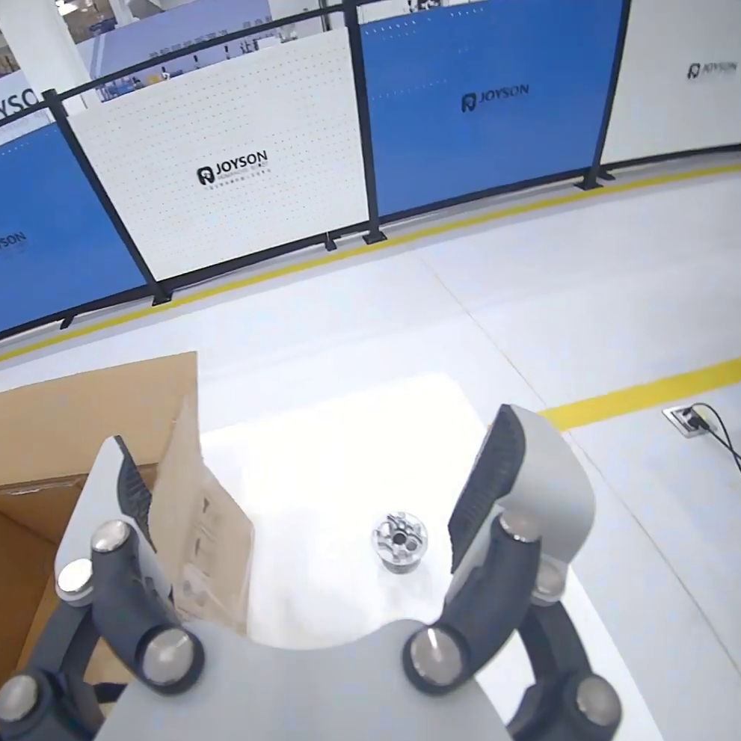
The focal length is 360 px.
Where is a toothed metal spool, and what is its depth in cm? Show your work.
Location: (400, 538)
Edges: (381, 561), (420, 522)
Span in pixels = sqrt((420 - 381)**2 + (561 - 522)**2) = 55 px
Real span ~ 5.7 cm
Depth = focal length * real span / span in pixels = 360 * 5.7 / 55 = 37.3 cm
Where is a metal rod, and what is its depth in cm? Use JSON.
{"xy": [51, 97], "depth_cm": 163.0}
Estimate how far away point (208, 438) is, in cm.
59.3
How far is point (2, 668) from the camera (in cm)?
40.9
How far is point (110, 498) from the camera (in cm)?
9.2
